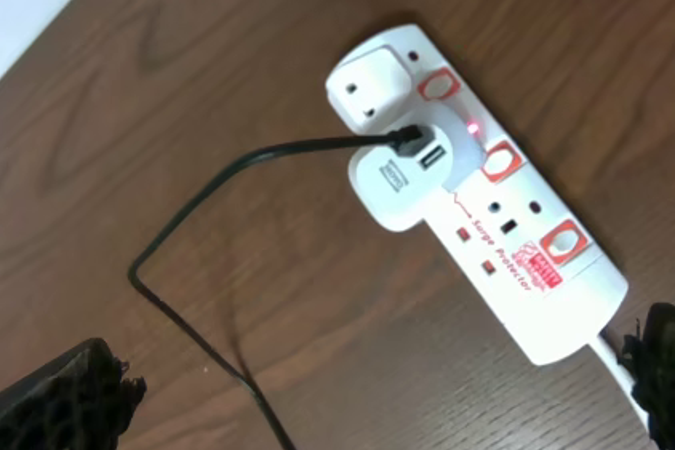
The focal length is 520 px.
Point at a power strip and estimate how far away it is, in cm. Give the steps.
Location: (547, 281)
Endpoints: (345, 58), (581, 345)
Span in pixels = √((581 - 345)² + (345 - 58)²) = 372 px
Physical span ≈ 20.5 cm
Distance = focal length · physical span / span in pixels = 520 · 20.5 / 372 = 28.7 cm
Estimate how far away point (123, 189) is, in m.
0.398
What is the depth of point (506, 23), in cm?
30.9
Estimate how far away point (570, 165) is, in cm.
29.6
